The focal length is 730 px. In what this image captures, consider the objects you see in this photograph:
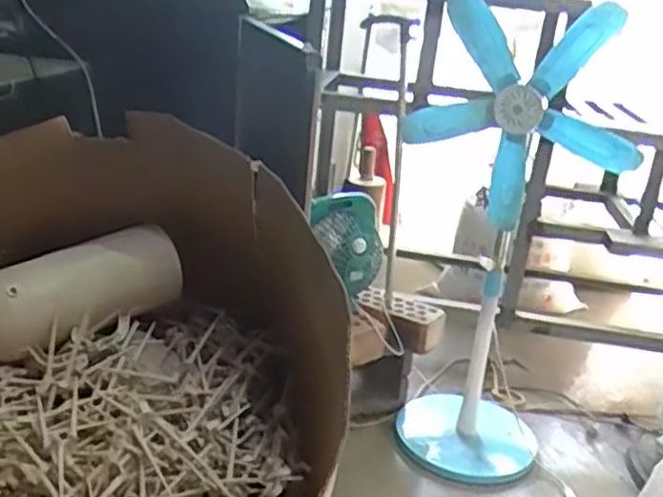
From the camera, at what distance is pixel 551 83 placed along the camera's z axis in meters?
1.462

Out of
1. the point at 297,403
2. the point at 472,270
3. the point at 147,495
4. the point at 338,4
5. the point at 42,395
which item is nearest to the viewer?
the point at 147,495

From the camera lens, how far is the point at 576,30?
1.462 meters

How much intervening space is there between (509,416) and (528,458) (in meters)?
0.172

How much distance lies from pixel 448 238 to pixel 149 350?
66.52 inches

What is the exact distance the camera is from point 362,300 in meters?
1.883

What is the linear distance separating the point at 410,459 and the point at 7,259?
1135mm

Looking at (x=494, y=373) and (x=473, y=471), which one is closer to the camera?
(x=473, y=471)

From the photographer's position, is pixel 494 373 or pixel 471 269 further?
pixel 471 269

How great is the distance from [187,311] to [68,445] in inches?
15.91

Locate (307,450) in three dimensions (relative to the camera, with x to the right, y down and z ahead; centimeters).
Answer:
(-3.6, 30.7, 111.4)

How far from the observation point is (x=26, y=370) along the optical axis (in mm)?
1046

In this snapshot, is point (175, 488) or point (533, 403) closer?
point (175, 488)

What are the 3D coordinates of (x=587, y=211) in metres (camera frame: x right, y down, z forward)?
(0.876, -0.127, 2.518)

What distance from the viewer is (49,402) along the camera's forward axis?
1036 mm

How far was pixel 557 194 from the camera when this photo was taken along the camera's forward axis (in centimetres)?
238.7

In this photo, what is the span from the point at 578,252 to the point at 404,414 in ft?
3.339

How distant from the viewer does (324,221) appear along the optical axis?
1740 millimetres

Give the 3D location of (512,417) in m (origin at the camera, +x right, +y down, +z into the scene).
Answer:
(0.462, 0.430, 1.871)

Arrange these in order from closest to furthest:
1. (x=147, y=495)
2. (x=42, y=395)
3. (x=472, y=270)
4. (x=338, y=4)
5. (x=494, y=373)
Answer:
(x=147, y=495)
(x=42, y=395)
(x=494, y=373)
(x=338, y=4)
(x=472, y=270)

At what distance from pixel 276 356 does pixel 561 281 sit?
164.5cm

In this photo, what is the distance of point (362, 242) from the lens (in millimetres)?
1751

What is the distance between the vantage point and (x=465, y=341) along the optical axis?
2031 mm
